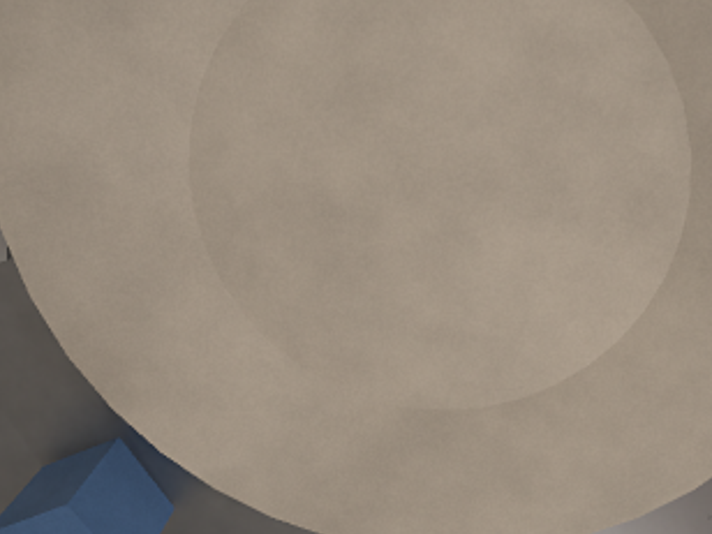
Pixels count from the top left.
Prompt: Distance of the cube at (82,523) from the lens?
Response: Looks like 21.5 cm.

Prompt: Please compute the straight-line distance between the cube at (82,523) and the plate at (451,176).
Response: approx 14.8 cm

Prompt: how far is it the spot at (639,308) to the spot at (267,472)
Response: approx 12.4 cm

Prompt: Is the spot at (72,458) nearer the camera than the plate at (451,176), or is it the reverse?
Response: The plate at (451,176), it seems.

Prompt: What is the Euclidean distance between the spot at (569,84) and the spot at (650,193)?
Response: My estimate is 3.5 cm.

Prompt: How far does the camera sit from the spot at (267,472)?
Response: Somewhere near 22.3 cm.

Prompt: Range to the spot at (650,193)?
Response: Close to 17.8 cm.

